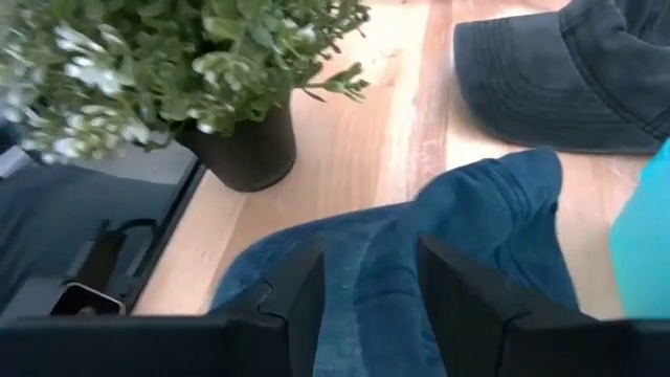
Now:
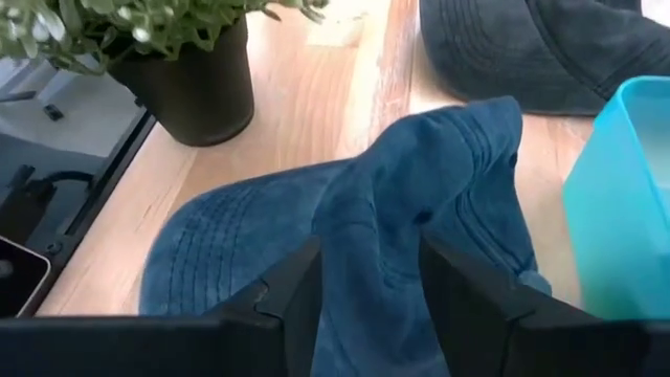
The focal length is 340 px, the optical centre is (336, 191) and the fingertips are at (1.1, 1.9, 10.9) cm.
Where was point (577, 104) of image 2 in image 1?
[623, 142]
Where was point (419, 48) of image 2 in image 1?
[454, 87]
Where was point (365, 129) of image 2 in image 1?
[403, 172]
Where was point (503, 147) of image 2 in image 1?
[541, 200]
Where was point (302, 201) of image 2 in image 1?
[347, 257]
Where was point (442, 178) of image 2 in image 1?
[480, 235]
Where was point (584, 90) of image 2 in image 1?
[631, 129]
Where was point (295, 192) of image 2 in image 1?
[340, 246]
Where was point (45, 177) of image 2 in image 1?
[118, 227]
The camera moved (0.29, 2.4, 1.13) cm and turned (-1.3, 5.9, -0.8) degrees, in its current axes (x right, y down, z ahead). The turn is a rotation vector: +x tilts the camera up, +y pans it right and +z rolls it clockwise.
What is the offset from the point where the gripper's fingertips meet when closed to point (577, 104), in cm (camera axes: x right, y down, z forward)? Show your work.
In image 1: (623, 142)
Lens distortion: small
Without the rotation = (623, 142) rotated by (1.3, -5.9, 0.8) degrees = (569, 142)
Parallax in y = 142 - 104 = 38 px
Pixels from centre = 142 - 191 = -49 px
Depth = (focal length * move down - pixels from centre * move ahead) / parallax = (340 * 2.4 - (-49) * 1.13) / 38 = (816 - (-55.37)) / 38 = 871.37 / 38 = 22.9 cm
Right of the camera ~ 16.4 cm
Down from the camera ~ -5.9 cm
Offset = (right, down, depth) - fingertips = (16.4, -5.9, 22.9) - (1.1, 1.9, 10.9) = (15.3, -7.8, 12.0) cm
If I closed now, would that point be between the fingertips? no
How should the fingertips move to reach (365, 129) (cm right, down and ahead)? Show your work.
In image 1: (403, 172)
Lens distortion: small
Without the rotation = (403, 172) rotated by (1.3, -5.9, 0.8) degrees = (368, 165)
Parallax in y = 165 - 129 = 36 px
Pixels from centre = 165 - 191 = -26 px
Depth = (focal length * move down - pixels from centre * move ahead) / parallax = (340 * 2.4 - (-26) * 1.13) / 36 = (816 - (-29.38)) / 36 = 845.38 / 36 = 23.5 cm
Right of the camera = (x - centre x) * depth / focal length = (365 - 336) * 23.5 / 340 = 2.0 cm
Down from the camera = (y - centre y) * depth / focal length = (129 - 191) * 23.5 / 340 = -4.3 cm
Offset = (right, down, depth) - fingertips = (2.0, -4.3, 23.5) - (1.1, 1.9, 10.9) = (0.9, -6.2, 12.6) cm
If I closed now, would that point be between the fingertips? no
